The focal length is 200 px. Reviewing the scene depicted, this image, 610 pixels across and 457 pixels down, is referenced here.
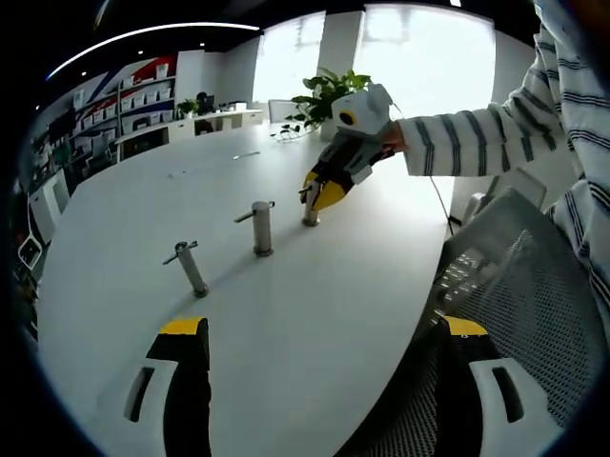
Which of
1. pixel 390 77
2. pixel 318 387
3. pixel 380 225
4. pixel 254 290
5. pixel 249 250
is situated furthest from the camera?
pixel 390 77

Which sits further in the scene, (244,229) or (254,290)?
(244,229)

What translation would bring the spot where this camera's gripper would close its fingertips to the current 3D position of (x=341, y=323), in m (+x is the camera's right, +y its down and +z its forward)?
(0.018, 0.029, 0.066)

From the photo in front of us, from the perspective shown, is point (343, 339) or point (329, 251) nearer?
point (343, 339)

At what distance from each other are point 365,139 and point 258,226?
0.194 m

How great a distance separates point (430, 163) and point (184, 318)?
397 millimetres

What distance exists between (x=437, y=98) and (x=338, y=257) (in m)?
2.465

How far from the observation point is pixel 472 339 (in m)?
0.064

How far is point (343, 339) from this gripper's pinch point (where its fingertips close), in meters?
0.069

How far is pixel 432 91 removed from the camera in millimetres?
1628

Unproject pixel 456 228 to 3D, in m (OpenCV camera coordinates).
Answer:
(1.483, -0.054, 1.841)

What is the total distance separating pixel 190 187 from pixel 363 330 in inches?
16.81

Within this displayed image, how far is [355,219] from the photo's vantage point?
0.334m

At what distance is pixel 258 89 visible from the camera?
10.741 feet

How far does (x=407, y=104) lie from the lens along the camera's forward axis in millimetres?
1897

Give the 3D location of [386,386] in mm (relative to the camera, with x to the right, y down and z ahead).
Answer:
(58, 133, 131)

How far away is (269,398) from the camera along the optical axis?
116 millimetres

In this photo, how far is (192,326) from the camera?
83 mm

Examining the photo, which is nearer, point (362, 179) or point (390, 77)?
point (362, 179)

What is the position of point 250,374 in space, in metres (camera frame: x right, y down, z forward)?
(-0.057, 0.117, 0.129)

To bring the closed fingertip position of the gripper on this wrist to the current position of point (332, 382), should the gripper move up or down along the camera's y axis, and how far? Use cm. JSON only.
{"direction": "down", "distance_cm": 6.5}

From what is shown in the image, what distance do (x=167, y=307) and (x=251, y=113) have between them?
342.4cm

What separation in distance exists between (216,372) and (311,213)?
0.777ft

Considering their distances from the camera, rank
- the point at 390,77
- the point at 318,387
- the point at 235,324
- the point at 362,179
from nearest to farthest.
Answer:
the point at 318,387
the point at 235,324
the point at 362,179
the point at 390,77

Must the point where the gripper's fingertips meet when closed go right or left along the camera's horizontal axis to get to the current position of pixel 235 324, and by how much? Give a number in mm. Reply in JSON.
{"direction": "left", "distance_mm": 82}

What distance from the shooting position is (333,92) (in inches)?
28.82

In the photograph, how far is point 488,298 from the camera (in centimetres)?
16.0
